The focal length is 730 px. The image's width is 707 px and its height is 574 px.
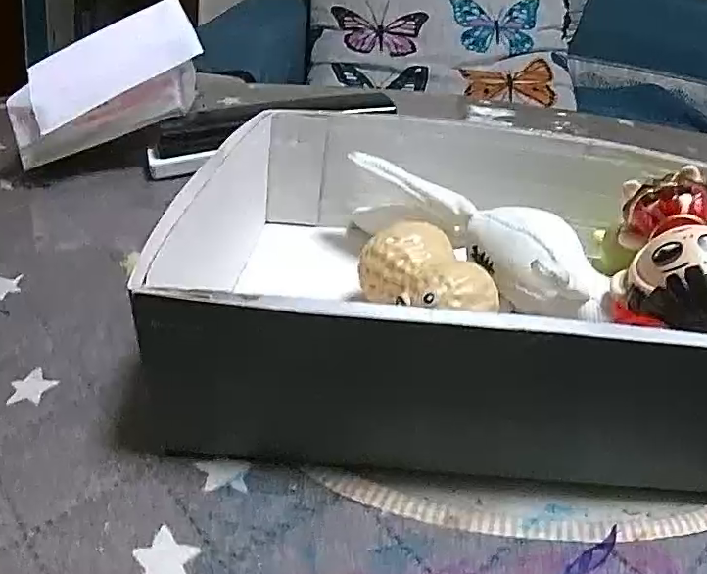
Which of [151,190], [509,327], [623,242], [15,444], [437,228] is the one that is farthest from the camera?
[151,190]

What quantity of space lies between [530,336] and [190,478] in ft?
0.429

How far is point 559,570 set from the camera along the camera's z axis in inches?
8.57

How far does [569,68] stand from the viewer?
1655 millimetres

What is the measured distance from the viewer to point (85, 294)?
0.360m

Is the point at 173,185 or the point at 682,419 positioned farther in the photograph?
the point at 173,185

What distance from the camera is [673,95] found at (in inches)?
70.19

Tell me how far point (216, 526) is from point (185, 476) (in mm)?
27

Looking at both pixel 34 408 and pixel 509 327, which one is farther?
pixel 34 408

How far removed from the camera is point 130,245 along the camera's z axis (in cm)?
40.2

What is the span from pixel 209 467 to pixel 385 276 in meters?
0.110

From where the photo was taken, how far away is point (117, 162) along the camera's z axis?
509 mm

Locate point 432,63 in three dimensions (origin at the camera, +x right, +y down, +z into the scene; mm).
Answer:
(158, -511, 1591)

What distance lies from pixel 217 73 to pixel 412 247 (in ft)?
3.576

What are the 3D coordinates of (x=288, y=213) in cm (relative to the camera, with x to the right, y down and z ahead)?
(-3.7, -4.2, 40.8)

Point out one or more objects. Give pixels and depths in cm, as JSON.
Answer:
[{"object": "peanut toy", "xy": [426, 272], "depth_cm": 30.3}, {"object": "white plush rabbit", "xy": [524, 243], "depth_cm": 31.5}, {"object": "butterfly cushion", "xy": [446, 18], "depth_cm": 160.0}, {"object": "white open box", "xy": [533, 401], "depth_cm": 22.7}]

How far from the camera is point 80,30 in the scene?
10.900 ft

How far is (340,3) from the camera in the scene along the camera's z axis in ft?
5.405
